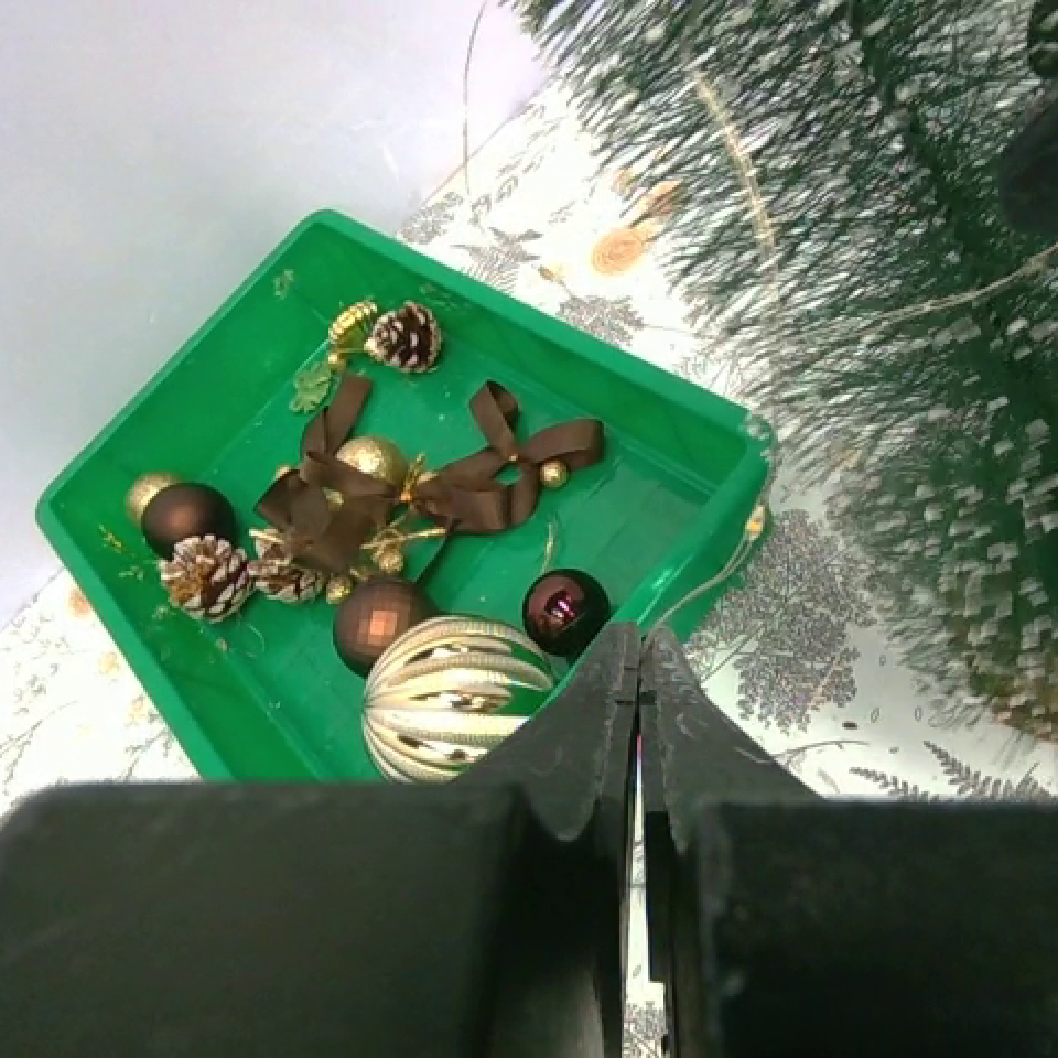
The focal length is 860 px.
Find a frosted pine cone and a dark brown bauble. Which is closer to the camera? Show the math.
Frosted pine cone: at (208, 583), depth ≈ 44.0 cm
Dark brown bauble: at (384, 607), depth ≈ 37.7 cm
Depths: 37.7 < 44.0
Answer: dark brown bauble
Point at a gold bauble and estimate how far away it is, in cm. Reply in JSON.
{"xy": [144, 490], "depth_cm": 49.4}
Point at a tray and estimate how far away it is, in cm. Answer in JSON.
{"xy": [256, 695], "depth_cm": 43.1}
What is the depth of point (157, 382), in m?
0.501
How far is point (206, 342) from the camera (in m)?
0.508
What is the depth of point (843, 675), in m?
0.330
